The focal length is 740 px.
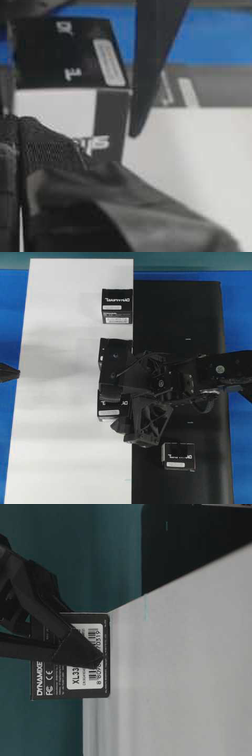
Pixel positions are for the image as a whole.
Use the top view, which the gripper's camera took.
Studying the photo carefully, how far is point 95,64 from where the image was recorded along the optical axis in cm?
32.3

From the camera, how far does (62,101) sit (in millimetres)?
305

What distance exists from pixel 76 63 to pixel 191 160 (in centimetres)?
8.3

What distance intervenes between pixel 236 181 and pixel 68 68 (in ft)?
0.329

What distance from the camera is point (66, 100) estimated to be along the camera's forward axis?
1.003 ft

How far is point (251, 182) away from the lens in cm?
35.8

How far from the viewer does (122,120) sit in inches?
12.66

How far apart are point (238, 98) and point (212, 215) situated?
30.0cm

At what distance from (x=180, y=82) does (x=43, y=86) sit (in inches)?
8.89

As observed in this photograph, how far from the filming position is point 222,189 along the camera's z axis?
0.352 meters

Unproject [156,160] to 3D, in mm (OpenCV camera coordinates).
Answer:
(15, 17, 364)

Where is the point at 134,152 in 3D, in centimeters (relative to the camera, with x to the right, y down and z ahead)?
(0.4, 1.3, 36.7)

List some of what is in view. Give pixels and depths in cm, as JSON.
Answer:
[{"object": "held box", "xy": [68, 68], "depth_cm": 31.5}]

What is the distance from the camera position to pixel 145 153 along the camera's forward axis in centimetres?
36.7

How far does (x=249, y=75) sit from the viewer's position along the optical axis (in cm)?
65.1
